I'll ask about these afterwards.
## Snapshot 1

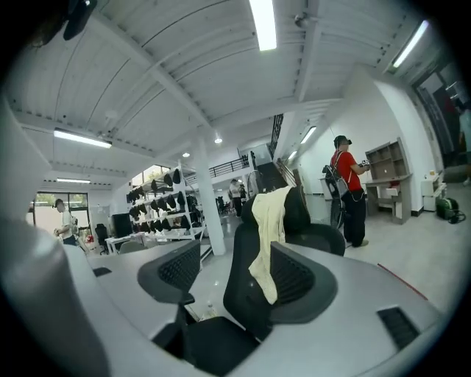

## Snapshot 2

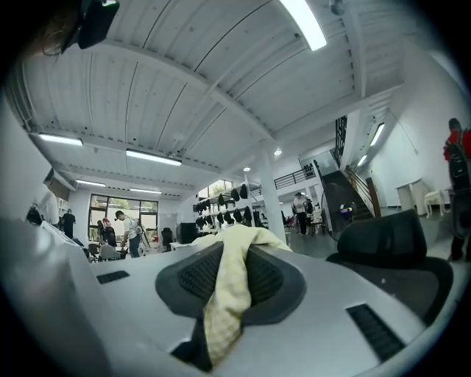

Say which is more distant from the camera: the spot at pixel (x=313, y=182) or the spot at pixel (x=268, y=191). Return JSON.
{"estimate": "spot at pixel (x=313, y=182)"}
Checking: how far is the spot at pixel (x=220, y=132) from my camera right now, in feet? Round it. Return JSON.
{"estimate_ft": 7}
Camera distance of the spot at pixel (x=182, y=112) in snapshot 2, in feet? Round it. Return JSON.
{"estimate_ft": 5}
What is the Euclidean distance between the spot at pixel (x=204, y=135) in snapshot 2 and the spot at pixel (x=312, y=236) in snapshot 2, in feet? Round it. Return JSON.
{"estimate_ft": 13}
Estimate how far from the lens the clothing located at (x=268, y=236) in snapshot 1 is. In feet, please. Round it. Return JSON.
{"estimate_ft": 1}
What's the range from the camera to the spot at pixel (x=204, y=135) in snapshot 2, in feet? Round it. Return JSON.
{"estimate_ft": 7}
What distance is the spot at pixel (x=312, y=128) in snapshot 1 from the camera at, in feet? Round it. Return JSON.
{"estimate_ft": 8}
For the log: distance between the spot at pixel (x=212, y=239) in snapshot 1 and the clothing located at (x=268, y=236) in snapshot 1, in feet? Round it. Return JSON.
{"estimate_ft": 7}
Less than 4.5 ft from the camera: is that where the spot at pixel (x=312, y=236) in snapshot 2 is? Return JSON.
{"estimate": false}
